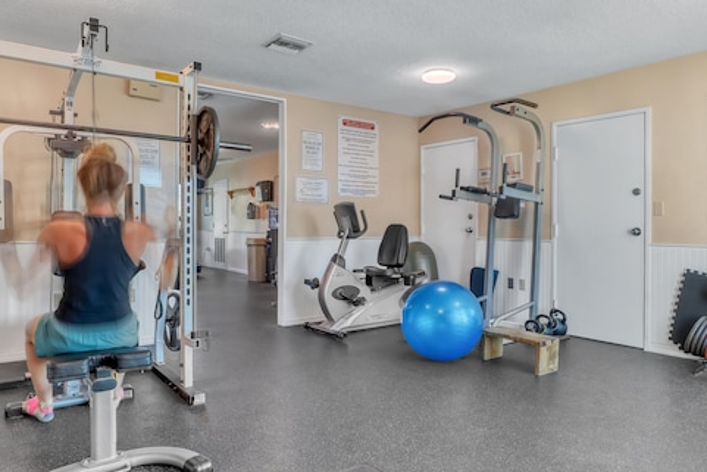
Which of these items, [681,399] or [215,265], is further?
[215,265]

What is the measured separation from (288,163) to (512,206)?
231cm

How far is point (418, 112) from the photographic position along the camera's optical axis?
19.8 feet

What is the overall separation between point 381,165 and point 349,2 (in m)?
3.05

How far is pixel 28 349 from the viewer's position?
2.13 m

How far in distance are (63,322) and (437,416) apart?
1917mm

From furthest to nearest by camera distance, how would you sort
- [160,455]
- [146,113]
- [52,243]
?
1. [146,113]
2. [160,455]
3. [52,243]

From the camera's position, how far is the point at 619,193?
4349mm

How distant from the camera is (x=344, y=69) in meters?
4.30

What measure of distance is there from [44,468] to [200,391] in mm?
971

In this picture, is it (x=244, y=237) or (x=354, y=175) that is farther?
(x=244, y=237)

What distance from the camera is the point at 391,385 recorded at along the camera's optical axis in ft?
10.6

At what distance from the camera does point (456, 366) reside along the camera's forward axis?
12.0 ft

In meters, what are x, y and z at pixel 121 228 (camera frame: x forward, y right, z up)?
(1.92, -0.94, 0.03)

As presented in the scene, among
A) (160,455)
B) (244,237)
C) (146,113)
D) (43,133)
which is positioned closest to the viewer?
(160,455)

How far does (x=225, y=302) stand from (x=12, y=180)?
3.33 m

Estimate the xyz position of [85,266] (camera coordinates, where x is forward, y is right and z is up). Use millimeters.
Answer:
(1876, -1050, -119)

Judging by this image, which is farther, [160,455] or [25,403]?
[25,403]

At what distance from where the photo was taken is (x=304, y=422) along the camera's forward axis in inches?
103

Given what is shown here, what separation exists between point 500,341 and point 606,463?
1.70 m

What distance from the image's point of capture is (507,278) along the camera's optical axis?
525 cm

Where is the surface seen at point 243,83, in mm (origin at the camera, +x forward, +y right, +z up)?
(4697, -1103, 1531)

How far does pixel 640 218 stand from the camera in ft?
13.8
